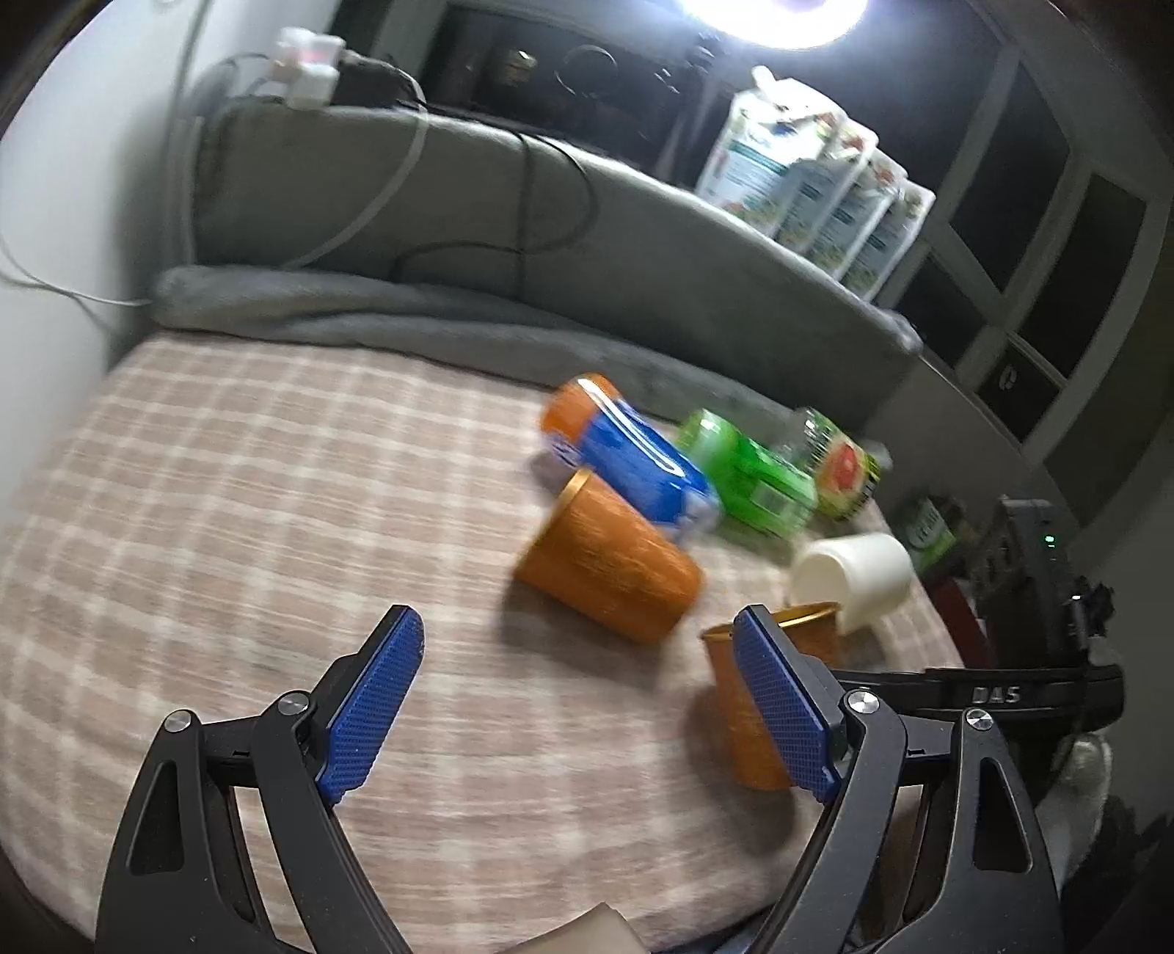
Does the orange cup at (596,555) have a width larger than 10 cm? (Y/N) N
I need the actual distance from the orange cup at (596,555) to the white cup at (866,571), not the on-screen one. Measure in cm. About 19.7 cm, straight-line.
between the grey padded backrest and the white cup at (866,571) which is further from camera The farther one is the grey padded backrest.
